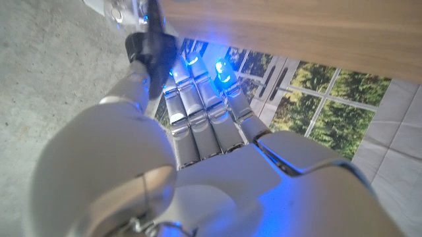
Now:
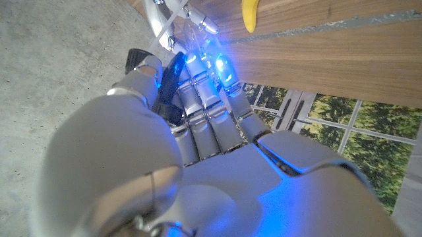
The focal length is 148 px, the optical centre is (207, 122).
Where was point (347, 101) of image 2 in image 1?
[327, 69]
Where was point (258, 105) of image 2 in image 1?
[242, 71]
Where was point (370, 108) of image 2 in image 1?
[347, 77]
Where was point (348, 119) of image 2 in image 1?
[325, 87]
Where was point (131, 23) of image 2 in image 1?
out of view
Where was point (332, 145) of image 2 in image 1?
[308, 113]
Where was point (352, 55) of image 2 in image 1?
[339, 21]
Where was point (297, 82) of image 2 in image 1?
[282, 48]
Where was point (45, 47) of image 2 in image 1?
out of view
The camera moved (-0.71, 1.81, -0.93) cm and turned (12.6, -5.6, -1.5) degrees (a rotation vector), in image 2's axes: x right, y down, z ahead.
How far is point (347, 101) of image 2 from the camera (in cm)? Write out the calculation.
In image 1: (327, 69)
Lens distortion: small
With the camera's turn undone = (327, 69) rotated by (-12.6, 5.6, 1.5) degrees = (347, 104)
Parallax in y = 104 - 101 = 3 px, too small to triangulate
Depth by eye: about 46.6 cm
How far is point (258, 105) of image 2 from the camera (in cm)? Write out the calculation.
In image 1: (242, 71)
Lens distortion: small, but non-square pixels can throw off triangulation
Depth by eye: about 66.8 cm
